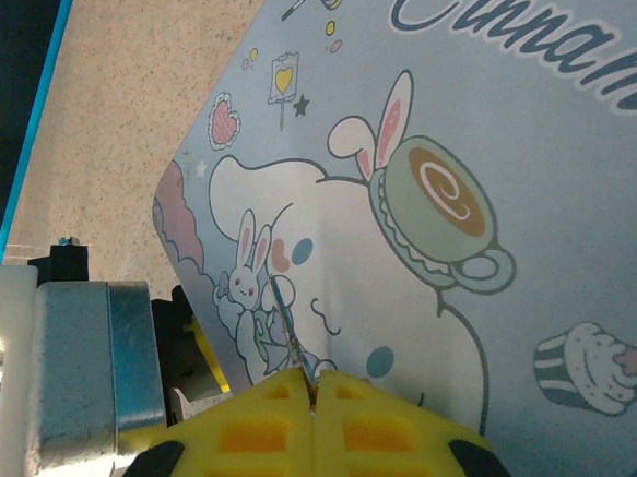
The straight-line distance between the key seen at <291, 335> and the spot at <427, 432> is 0.049 m.
The key seen at <291, 335> appears at a camera distance of 0.108 m.
In terms of distance to the camera, between the spot at <259, 155> and the pale blue tin seen at <526, 298> the larger belongs to the spot at <259, 155>.
The camera depth at the spot at <243, 290> is 0.126 m.
